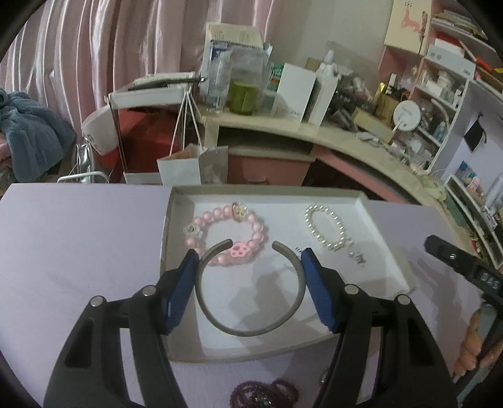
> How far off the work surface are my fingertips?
0.067 m.
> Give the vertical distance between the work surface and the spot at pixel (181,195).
0.017 m.
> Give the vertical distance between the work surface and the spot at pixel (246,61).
0.167 m.
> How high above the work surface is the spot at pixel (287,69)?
0.170 m.
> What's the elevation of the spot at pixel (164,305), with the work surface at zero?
0.101 m.
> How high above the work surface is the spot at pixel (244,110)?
0.020 m.
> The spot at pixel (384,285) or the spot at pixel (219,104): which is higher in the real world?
The spot at pixel (219,104).
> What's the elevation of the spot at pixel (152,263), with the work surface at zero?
0.000 m.
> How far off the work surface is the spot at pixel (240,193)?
0.019 m.
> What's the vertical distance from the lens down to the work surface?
0.180 m.
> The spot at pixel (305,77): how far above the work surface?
0.162 m.
